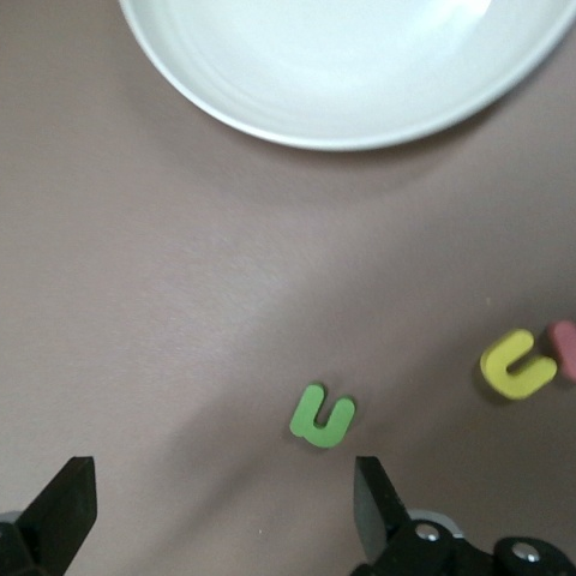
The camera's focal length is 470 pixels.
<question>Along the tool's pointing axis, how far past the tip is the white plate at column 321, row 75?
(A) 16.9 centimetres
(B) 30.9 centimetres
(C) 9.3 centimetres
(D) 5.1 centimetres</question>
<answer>D</answer>
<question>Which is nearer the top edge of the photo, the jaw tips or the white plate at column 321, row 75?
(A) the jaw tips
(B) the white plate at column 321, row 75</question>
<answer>B</answer>
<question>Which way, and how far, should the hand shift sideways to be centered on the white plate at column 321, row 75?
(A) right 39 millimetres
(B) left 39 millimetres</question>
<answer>A</answer>
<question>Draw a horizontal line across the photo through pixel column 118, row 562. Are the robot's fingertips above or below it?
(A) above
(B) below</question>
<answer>A</answer>
